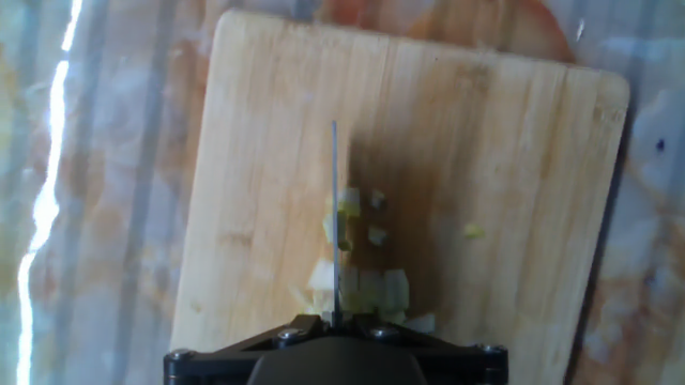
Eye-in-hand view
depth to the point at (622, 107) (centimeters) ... 27.2
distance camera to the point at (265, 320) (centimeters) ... 28.9
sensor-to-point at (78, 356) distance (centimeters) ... 31.3
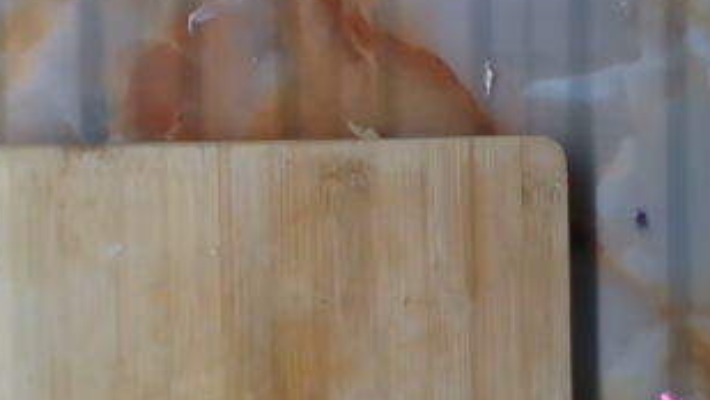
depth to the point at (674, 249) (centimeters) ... 42.3
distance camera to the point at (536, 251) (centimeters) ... 40.7
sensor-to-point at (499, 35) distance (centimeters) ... 43.0
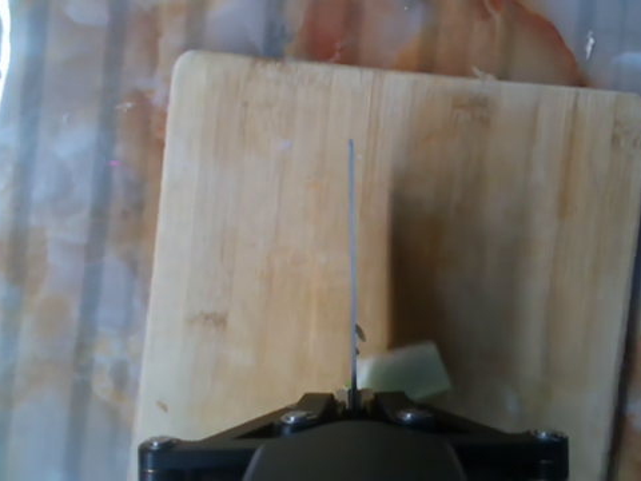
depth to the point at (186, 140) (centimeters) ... 30.3
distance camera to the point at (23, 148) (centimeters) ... 32.8
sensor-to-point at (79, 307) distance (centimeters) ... 32.8
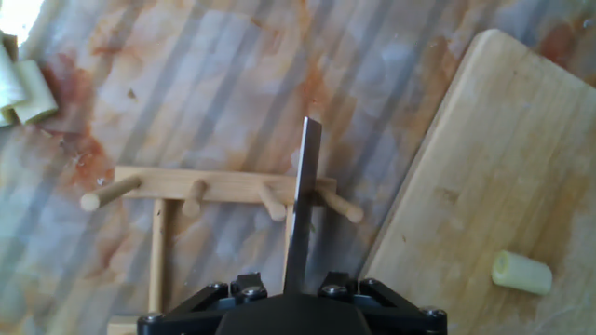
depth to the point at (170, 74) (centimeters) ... 30.1
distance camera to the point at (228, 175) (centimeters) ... 30.2
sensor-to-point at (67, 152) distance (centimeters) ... 29.3
